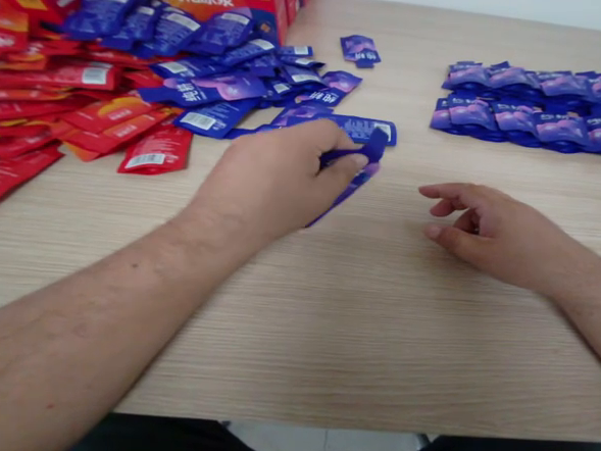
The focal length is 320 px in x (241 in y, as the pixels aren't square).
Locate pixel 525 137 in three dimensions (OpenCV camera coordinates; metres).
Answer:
(0.300, -0.155, 0.363)

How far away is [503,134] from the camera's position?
0.366 metres

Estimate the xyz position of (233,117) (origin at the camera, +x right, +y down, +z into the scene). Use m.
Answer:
(-0.081, -0.179, 0.405)

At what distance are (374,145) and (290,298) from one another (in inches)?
7.03

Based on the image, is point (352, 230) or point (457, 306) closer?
point (457, 306)

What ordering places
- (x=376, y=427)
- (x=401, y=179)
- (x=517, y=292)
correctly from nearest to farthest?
(x=376, y=427) → (x=517, y=292) → (x=401, y=179)

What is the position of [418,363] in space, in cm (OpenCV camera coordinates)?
(8.9, 13.7, 23.8)

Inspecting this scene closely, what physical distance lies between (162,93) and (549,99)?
1.797 ft

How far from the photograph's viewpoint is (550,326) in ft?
0.785

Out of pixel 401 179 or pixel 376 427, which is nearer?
pixel 376 427

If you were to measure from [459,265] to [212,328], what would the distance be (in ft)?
0.711

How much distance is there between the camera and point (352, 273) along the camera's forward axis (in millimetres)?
285

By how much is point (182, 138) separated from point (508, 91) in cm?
48.2

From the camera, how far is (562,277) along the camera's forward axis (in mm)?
192

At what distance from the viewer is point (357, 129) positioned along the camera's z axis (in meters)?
0.382

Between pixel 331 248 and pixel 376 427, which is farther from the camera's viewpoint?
pixel 331 248

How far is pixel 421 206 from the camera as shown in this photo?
0.318m

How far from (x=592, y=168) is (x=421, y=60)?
387mm

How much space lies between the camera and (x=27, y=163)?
378 millimetres

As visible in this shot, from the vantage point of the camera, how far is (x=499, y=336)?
9.49 inches

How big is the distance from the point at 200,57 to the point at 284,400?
1.714 feet

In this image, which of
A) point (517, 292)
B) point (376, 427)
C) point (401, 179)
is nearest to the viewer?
point (376, 427)

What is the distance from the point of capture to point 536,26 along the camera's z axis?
0.578 meters
